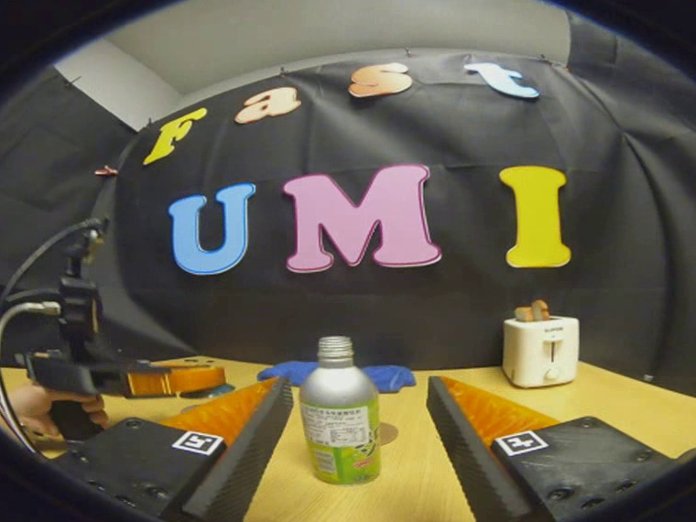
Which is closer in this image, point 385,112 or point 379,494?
point 379,494

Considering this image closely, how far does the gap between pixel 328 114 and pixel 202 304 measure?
2.453 feet

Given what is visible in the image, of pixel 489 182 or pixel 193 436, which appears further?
pixel 489 182

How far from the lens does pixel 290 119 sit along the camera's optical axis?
0.731m

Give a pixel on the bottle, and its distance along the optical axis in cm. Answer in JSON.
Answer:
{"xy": [340, 413], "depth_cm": 20.1}

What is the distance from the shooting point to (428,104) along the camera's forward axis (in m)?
0.645

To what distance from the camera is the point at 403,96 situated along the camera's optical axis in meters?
0.663

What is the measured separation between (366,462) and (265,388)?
166 millimetres

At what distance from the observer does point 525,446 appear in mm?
52

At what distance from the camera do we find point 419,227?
2.112ft

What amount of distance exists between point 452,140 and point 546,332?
57.2 cm

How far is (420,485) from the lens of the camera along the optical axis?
171mm

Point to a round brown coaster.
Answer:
(386, 433)

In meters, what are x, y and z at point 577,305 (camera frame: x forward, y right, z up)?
(0.534, 0.617, -0.114)

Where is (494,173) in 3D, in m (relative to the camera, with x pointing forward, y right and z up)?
(0.601, 0.370, 0.267)

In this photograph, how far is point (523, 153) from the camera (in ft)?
1.889

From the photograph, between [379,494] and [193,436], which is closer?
[193,436]

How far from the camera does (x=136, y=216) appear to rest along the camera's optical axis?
0.663 meters

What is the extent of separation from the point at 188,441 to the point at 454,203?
0.690m
